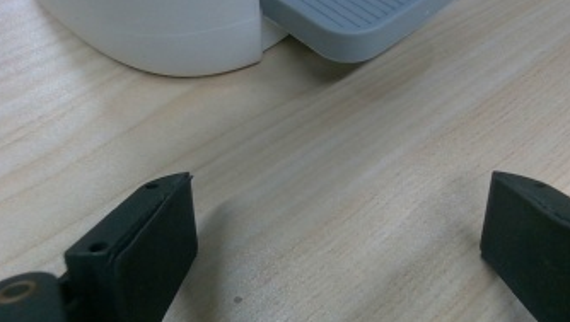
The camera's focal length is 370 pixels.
The picture puts pixel column 386, row 80 at a depth of 13.7 cm.
From the camera's viewpoint, the closer of pixel column 273, row 276 and pixel column 277, row 104 is pixel column 273, row 276.
Pixel column 248, row 97 has a depth from the camera of 13.6 cm.
The camera's distance to pixel column 104, row 140 comes out to 12.9 cm.
Checking pixel column 495, row 302 against pixel column 188, row 135, the one with less depth is pixel column 495, row 302.
The distance from pixel column 104, row 140 to pixel column 495, row 302 is 13.1 cm.
